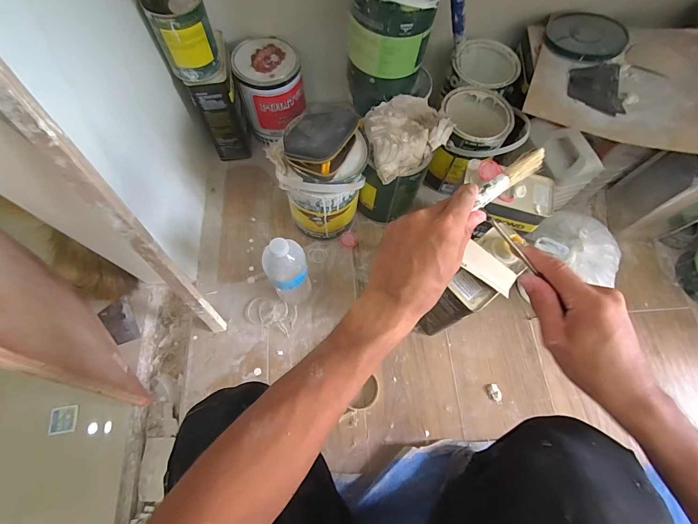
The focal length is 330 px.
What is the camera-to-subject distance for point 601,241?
739mm

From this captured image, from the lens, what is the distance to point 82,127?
44.3 centimetres

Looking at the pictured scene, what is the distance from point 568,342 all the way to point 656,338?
0.75m

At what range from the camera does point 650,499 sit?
235mm

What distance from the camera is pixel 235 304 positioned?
77.0cm

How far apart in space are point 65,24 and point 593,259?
0.97m

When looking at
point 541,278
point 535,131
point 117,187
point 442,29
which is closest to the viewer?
point 541,278

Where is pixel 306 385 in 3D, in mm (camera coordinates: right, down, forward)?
(-35, 101, 273)

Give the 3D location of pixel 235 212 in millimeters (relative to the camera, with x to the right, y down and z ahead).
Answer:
(-290, -128, 855)

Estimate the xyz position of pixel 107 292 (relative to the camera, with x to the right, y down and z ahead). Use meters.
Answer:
(-0.559, 0.070, 0.772)

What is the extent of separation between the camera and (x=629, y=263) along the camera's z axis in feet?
2.76

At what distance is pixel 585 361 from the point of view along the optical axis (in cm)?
28.4

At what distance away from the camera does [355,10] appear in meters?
0.62

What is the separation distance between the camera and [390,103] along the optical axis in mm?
734

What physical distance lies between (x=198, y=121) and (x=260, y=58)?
21.1cm

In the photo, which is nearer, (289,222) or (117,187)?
(117,187)

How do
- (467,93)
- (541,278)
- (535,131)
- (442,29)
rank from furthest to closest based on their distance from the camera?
(442,29) > (467,93) > (535,131) > (541,278)

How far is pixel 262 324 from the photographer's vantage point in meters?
0.75

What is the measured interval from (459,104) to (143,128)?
2.249 feet

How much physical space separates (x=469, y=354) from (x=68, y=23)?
0.87 metres

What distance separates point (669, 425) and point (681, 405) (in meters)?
0.71

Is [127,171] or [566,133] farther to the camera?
[566,133]

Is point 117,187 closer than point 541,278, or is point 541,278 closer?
point 541,278
